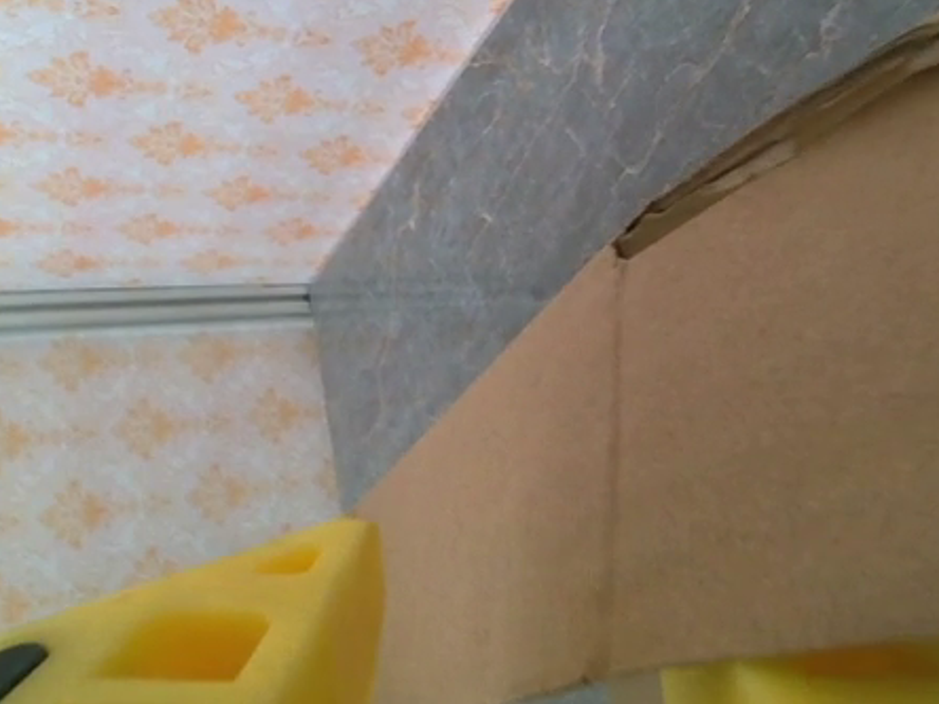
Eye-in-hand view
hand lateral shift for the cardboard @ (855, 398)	Right: 27 mm
